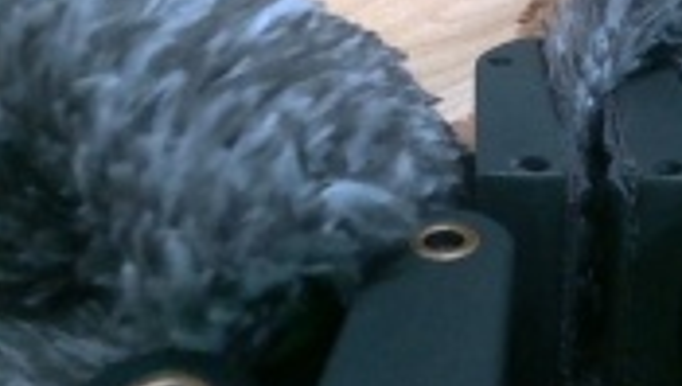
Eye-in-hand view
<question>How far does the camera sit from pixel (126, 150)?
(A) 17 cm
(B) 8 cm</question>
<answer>(B) 8 cm</answer>
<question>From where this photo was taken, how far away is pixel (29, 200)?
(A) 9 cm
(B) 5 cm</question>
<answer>(A) 9 cm</answer>
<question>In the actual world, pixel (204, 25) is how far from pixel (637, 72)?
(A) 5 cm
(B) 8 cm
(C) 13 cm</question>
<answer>(A) 5 cm</answer>
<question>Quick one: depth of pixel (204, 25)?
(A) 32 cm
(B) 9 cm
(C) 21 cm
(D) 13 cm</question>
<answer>(B) 9 cm</answer>
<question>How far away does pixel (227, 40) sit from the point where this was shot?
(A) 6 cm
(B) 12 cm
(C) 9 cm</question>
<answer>(C) 9 cm</answer>
